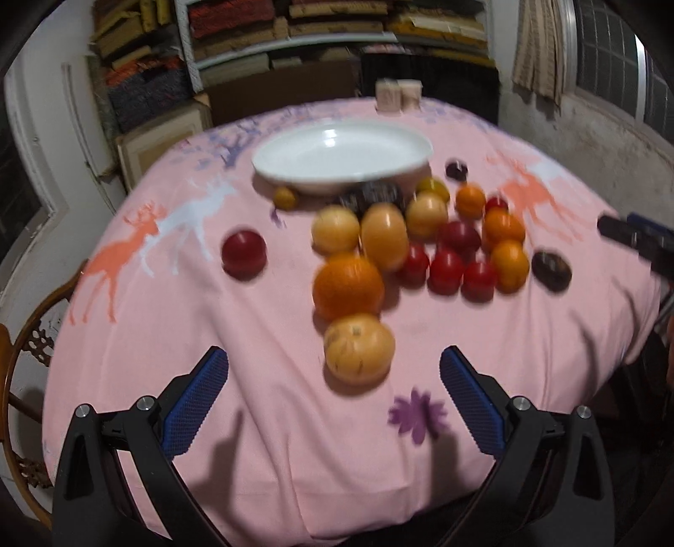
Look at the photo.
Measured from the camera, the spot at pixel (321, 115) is 58 cm away.
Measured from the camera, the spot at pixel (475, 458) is 10 cm away.
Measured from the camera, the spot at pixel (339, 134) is 41 cm away.
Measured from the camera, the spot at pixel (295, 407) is 13 cm away.
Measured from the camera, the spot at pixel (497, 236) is 19 cm away.
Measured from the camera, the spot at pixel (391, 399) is 14 cm away.
